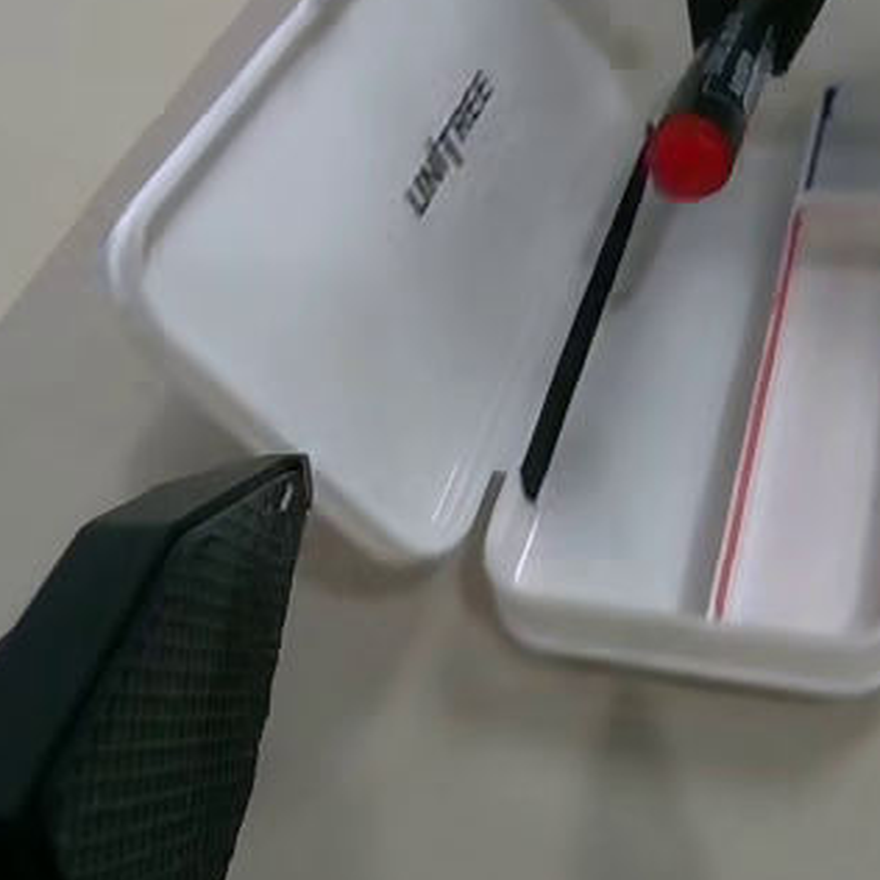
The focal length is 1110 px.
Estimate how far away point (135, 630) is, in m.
0.067
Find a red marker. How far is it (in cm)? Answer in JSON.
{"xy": [694, 148], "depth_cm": 25.1}
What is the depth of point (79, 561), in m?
0.073
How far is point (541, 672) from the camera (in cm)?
21.2
